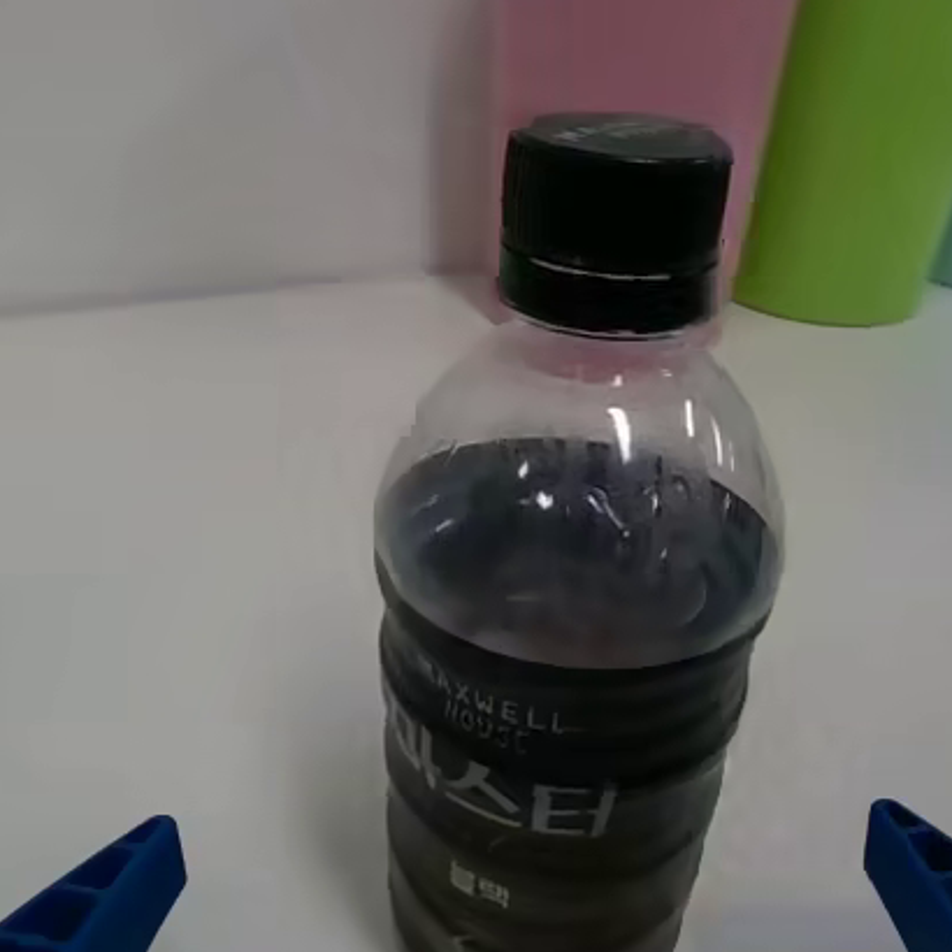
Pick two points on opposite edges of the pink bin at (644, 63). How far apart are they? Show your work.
Physical size ≈ 14.9 cm
Edges: (487, 60), (774, 88)
Apparent size = √((774 − 487)² + (88 − 60)²) = 288 px
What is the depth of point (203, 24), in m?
0.480
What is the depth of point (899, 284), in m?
0.575
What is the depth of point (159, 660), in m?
0.291
